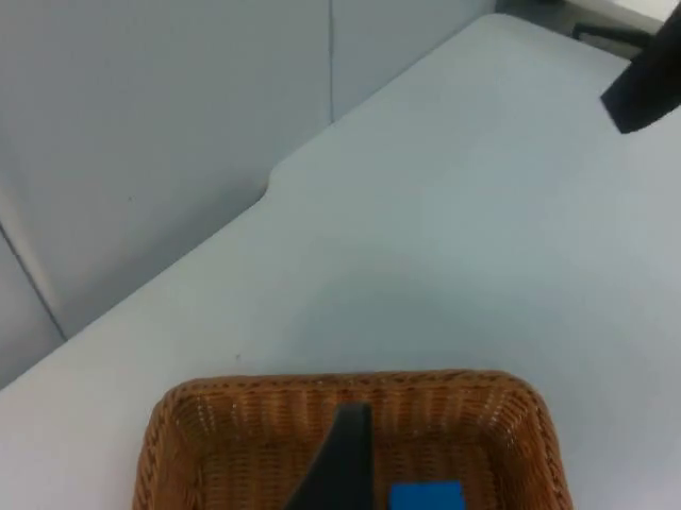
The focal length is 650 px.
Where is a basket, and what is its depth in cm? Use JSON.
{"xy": [232, 441], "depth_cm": 52.2}
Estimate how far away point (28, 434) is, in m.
0.55
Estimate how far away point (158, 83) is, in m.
0.57
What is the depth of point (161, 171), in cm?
62.8
